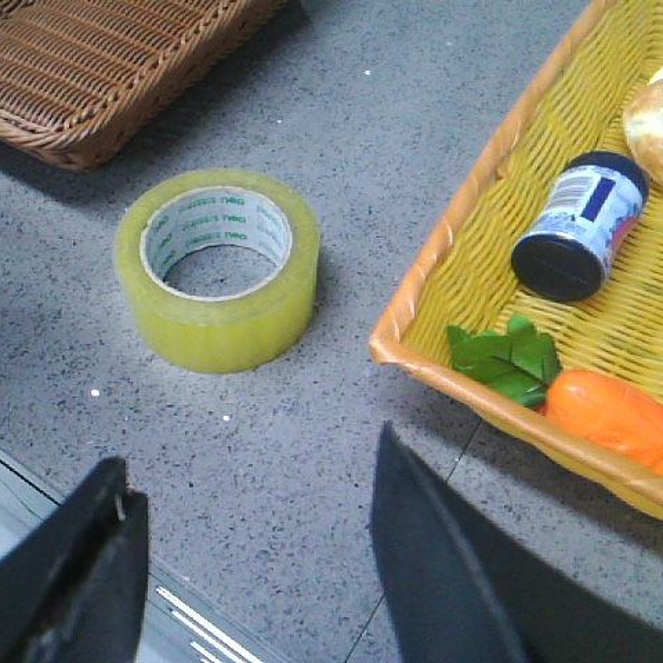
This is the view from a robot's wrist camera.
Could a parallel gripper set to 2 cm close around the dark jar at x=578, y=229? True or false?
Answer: False
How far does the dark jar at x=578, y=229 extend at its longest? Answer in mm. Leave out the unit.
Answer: 88
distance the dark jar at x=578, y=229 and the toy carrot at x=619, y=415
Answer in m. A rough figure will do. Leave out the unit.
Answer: 0.10
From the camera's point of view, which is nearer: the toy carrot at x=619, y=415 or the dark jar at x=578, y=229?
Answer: toy carrot
